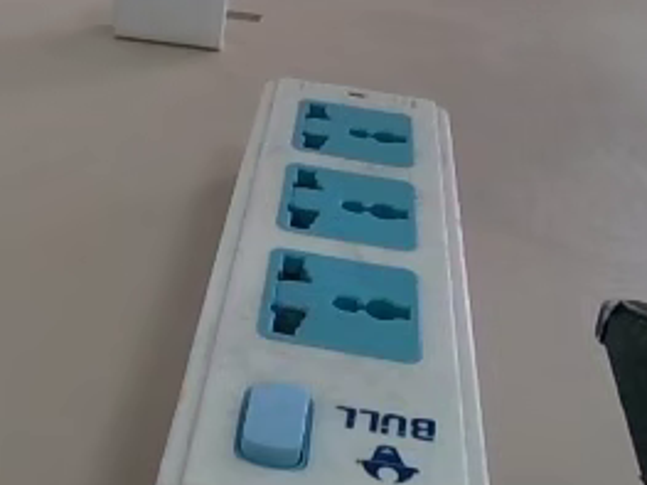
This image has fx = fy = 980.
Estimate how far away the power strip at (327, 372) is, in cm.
19.1
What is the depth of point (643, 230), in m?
0.311
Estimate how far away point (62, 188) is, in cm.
30.7
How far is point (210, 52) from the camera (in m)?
0.402
